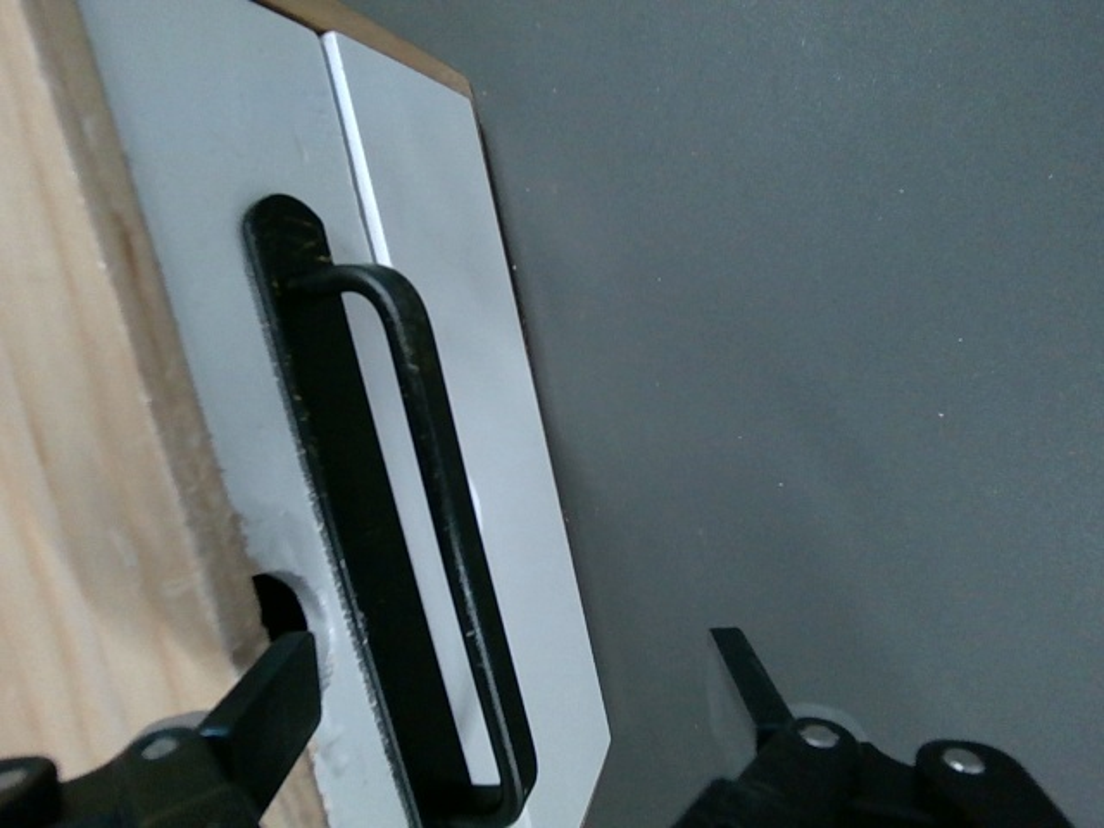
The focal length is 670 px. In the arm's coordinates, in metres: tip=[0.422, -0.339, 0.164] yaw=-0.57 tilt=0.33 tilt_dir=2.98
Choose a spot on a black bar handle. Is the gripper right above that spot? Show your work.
Black bar handle: at (423, 449)
Going straight down, the gripper lands at: (644, 473)
Gap right in the image ≈ -0.026 m
Gap up in the image ≈ 0.053 m
Image right, in the arm's axes = (cos(yaw), sin(yaw)) = (cos(-0.57), sin(-0.57)) = (0.842, -0.540)
Image up, in the arm's axes = (-sin(yaw), cos(yaw)) = (0.540, 0.842)
Move = gap right × image right + gap up × image up = -0.026 × (0.842, -0.540) + 0.053 × (0.540, 0.842) = (0.007, 0.059) m
Target = tip + move = (0.422, -0.339) + (0.007, 0.059) = (0.429, -0.280) m
Distance to move = √(0.007² + 0.059²) = 0.059 m
Lined up (within 0.02 m)? 0.059 ≥ 0.02, so no
